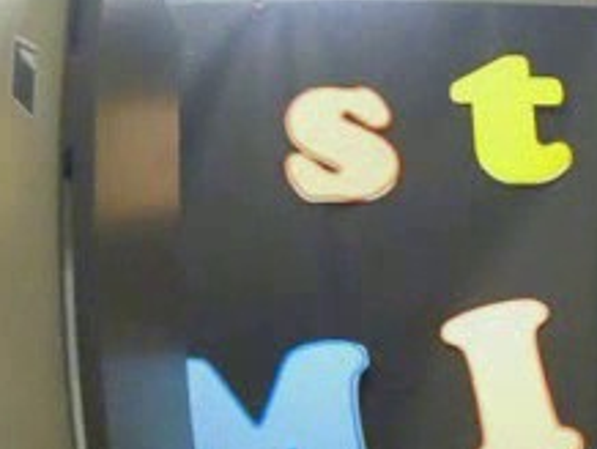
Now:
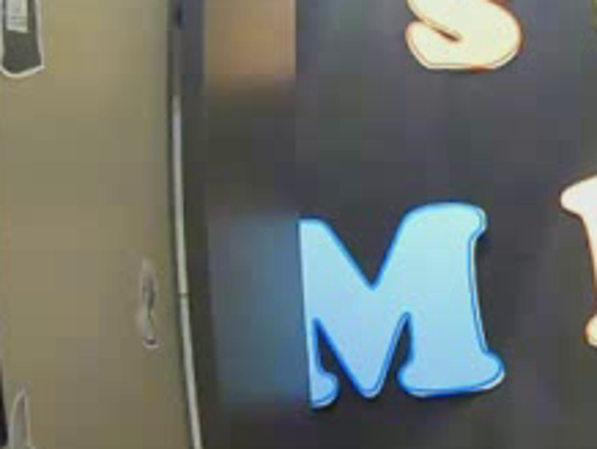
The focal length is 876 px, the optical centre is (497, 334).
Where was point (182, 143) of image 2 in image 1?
[74, 300]
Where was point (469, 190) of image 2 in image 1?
[352, 324]
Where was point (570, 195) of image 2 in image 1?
[451, 328]
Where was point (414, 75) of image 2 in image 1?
[295, 207]
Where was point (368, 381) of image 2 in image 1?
out of view
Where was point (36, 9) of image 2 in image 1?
out of view
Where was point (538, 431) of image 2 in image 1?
out of view
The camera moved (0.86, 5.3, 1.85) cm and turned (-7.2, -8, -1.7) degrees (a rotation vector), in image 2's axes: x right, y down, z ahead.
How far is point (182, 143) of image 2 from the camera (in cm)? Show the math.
Same point in image 1: (74, 300)
Lens distortion: too large to triangulate
Depth ≈ 48.4 cm
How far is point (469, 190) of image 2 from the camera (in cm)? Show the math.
Same point in image 1: (352, 324)
Lens distortion: too large to triangulate
Depth ≈ 123.2 cm
